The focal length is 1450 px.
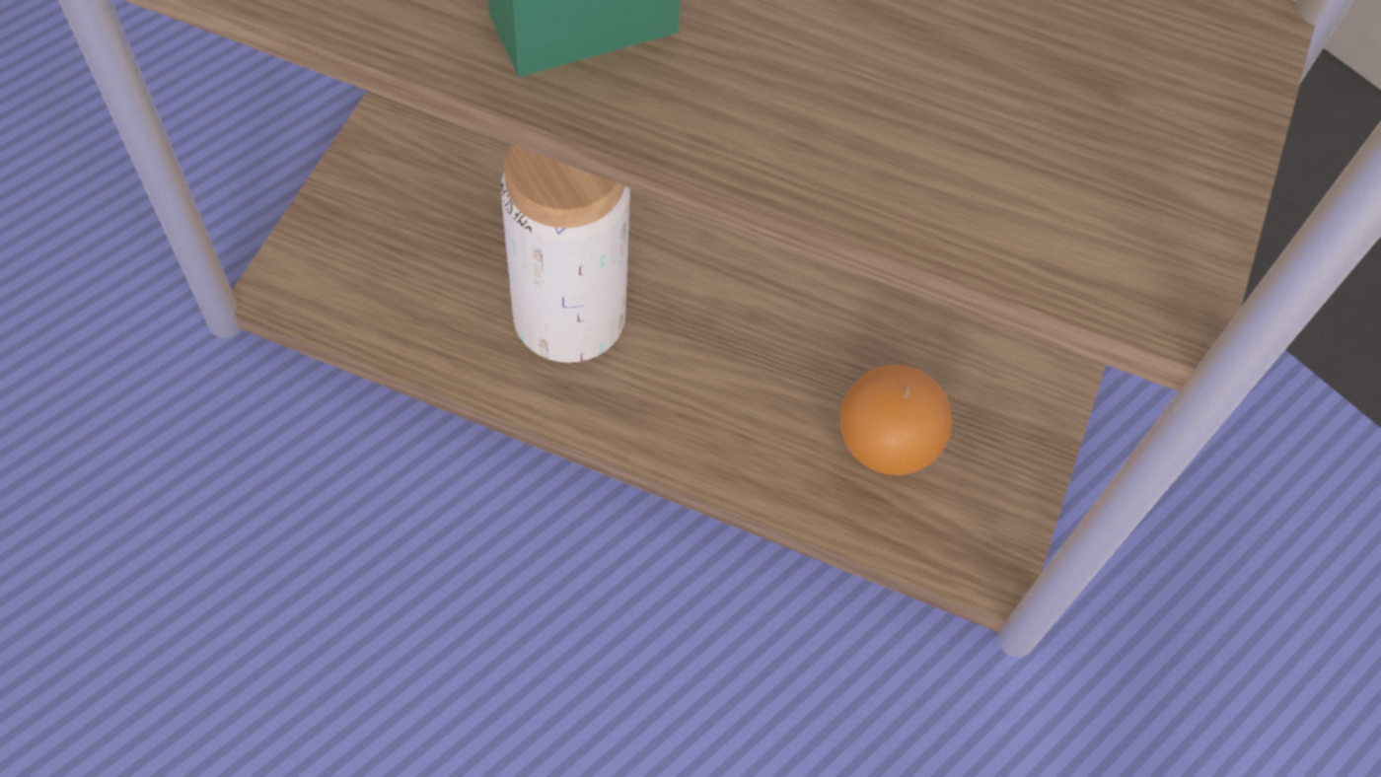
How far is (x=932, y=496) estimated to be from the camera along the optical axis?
0.806 meters

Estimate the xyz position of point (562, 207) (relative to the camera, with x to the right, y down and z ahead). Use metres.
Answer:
(-0.062, -0.088, 0.703)

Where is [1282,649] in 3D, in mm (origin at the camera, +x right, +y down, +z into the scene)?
(325, 143, 793)

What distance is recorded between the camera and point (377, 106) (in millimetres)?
913

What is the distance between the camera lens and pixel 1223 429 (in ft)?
2.811

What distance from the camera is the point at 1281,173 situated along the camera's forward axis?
2.137 m

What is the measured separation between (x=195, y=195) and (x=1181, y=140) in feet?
1.942

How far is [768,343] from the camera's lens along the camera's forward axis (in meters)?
0.847

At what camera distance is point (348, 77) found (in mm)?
587

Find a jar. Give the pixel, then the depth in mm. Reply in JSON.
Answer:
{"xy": [564, 255], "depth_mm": 730}

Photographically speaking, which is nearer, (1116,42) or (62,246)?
(1116,42)

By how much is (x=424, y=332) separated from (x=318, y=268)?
0.078 metres

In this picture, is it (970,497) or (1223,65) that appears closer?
(1223,65)

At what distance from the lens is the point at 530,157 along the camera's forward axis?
0.717 meters

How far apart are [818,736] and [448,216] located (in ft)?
1.235

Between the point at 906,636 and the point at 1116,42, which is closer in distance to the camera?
the point at 1116,42

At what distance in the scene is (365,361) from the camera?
826 mm

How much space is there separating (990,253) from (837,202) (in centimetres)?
6.1
